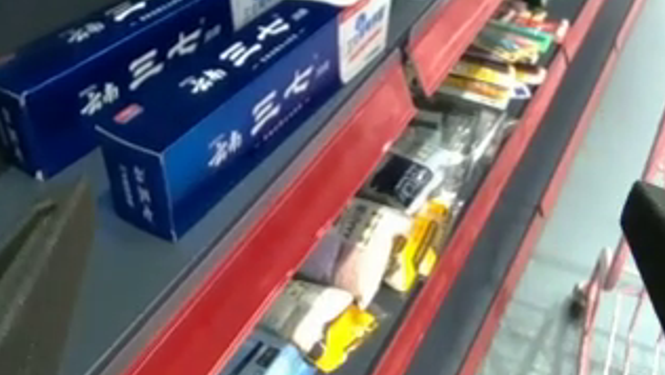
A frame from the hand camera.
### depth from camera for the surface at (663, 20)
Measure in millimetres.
That's 2362mm.

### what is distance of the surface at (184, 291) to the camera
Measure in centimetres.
It's about 31.0cm away.

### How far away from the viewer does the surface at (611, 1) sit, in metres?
Maybe 2.139m.

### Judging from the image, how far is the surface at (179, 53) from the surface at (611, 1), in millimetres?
roughly 2007mm

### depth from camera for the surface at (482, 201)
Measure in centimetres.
100.5cm.

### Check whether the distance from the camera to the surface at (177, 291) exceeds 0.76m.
No

